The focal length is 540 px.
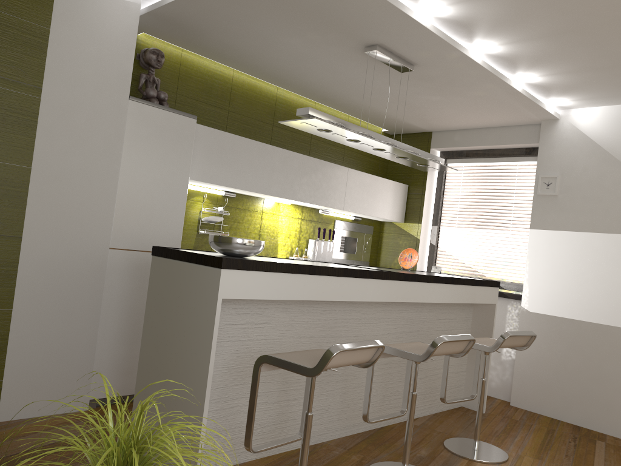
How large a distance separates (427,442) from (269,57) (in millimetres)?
3073

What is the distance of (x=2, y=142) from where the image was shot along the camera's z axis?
3050 millimetres

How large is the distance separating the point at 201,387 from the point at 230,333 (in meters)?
0.37

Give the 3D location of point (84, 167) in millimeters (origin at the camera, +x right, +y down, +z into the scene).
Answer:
(-1424, -411, 3389)

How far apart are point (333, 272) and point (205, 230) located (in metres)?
1.86

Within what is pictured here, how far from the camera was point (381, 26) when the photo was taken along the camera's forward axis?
3.39 metres

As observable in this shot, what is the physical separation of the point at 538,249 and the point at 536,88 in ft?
4.76

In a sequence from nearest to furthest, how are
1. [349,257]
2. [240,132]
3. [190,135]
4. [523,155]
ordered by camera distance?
1. [190,135]
2. [240,132]
3. [523,155]
4. [349,257]

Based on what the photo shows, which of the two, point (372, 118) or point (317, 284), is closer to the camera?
point (317, 284)

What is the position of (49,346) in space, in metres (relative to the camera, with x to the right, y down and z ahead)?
(-1.61, 0.70, 3.31)

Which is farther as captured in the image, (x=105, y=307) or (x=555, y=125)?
(x=555, y=125)

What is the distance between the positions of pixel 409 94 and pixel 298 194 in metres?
1.32

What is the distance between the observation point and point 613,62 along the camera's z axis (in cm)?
373

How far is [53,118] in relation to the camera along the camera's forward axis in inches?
127

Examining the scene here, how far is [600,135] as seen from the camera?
4671 mm

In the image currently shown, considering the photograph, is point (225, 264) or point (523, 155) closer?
point (225, 264)

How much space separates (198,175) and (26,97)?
133cm

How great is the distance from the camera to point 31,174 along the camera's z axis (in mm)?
3173

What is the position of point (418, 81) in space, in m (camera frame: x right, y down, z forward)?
(0.87, -1.23, 4.36)

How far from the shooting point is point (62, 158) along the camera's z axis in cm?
329

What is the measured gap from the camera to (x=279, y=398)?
3.15 meters

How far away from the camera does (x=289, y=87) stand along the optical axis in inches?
195

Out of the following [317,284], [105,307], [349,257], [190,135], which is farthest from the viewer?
[349,257]
